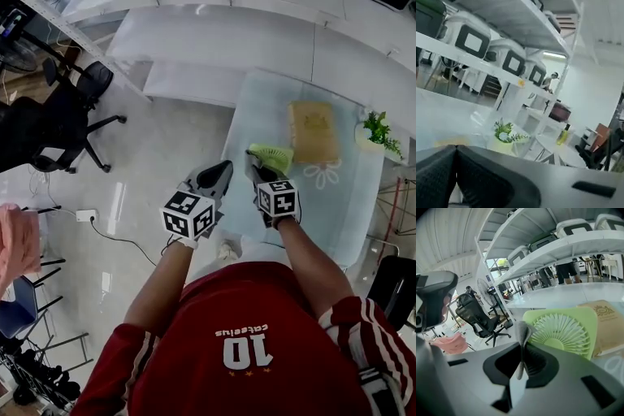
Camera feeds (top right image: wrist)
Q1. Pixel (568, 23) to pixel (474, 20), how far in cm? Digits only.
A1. 440.1

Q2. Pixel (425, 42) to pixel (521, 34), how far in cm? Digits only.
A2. 104.6

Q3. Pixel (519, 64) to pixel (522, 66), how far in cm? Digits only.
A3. 4.7

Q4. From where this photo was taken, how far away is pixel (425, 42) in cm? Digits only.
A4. 34.0

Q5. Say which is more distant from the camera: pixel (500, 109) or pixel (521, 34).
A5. pixel (500, 109)

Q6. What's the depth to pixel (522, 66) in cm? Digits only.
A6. 109.1

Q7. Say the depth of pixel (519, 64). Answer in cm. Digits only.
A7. 104.9

